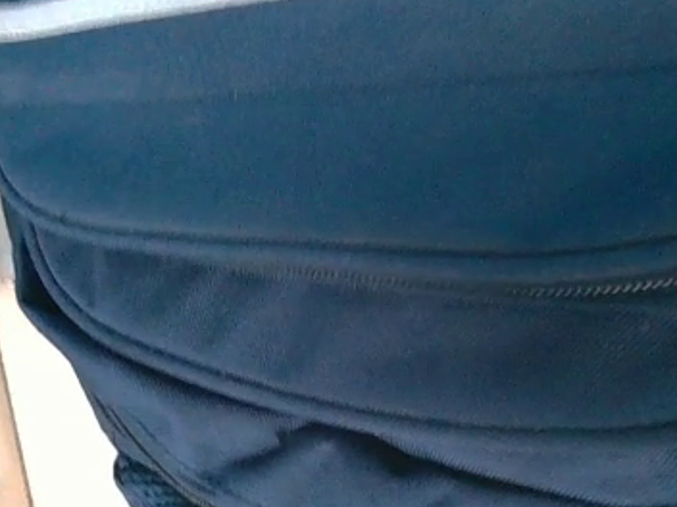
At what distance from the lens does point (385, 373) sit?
151mm

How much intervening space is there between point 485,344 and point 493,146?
0.037 meters

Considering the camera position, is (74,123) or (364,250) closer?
(364,250)

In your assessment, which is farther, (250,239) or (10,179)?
(10,179)

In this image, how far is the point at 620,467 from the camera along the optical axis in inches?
5.44

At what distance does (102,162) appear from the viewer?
18.4 cm

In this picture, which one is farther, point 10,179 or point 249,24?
point 10,179

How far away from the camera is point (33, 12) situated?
0.686 ft

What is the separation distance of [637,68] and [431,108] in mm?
36

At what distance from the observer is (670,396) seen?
12.6 cm

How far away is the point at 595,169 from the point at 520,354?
3.7cm

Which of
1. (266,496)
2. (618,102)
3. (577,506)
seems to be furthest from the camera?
(266,496)

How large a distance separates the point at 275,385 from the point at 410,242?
0.054m

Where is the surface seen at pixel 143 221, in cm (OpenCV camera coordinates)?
(-4.3, -0.7, 17.1)

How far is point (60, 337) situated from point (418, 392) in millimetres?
115

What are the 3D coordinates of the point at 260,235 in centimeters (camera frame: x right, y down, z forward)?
(-1.5, -0.3, 15.1)

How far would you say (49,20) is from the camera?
0.205 metres

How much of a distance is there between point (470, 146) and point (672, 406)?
5.7 centimetres

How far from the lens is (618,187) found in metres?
0.116

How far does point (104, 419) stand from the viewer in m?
0.229

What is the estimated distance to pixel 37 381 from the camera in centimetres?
31.2

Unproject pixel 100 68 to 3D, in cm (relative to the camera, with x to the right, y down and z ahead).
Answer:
(-5.8, -4.5, 19.2)

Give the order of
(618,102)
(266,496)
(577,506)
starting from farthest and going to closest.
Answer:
(266,496), (577,506), (618,102)
